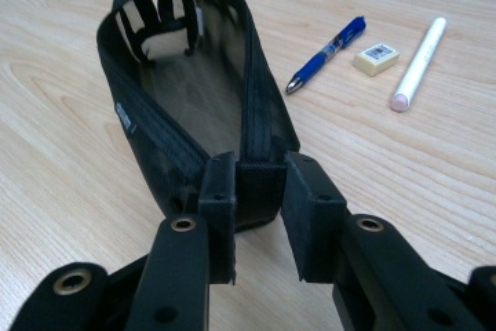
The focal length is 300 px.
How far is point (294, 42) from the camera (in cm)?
29.7
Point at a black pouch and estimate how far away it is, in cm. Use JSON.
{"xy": [200, 106], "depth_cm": 23.8}
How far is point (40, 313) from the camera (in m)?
0.050
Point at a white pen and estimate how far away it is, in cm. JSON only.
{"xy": [411, 79], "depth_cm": 23.6}
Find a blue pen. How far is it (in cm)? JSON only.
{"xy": [353, 31], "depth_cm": 29.0}
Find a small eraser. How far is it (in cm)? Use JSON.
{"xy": [375, 58], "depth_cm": 25.3}
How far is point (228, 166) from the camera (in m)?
0.093
